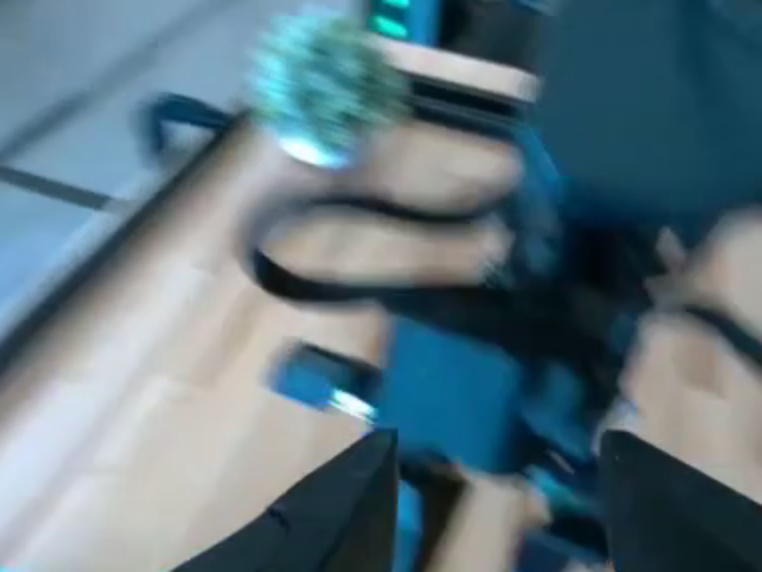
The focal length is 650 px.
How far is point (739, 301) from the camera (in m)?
0.64
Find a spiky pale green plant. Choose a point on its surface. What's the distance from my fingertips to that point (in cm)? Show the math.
Where the fingertips would meet: at (510, 463), depth ≈ 11.0 cm
Spiky pale green plant: at (329, 85), depth ≈ 60.6 cm
Ahead = object depth - fingertip depth = 60.6 - 11.0 = 49.6 cm
Right of the fingertips ≈ -12.4 cm
Down from the fingertips ≈ -26.8 cm
Straight-line distance = sqrt(ahead^2 + right^2 + down^2) = sqrt(49.6^2 + (-12.4)^2 + (-26.8)^2) = 57.7 cm
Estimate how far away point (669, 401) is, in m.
0.55
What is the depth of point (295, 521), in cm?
7.2
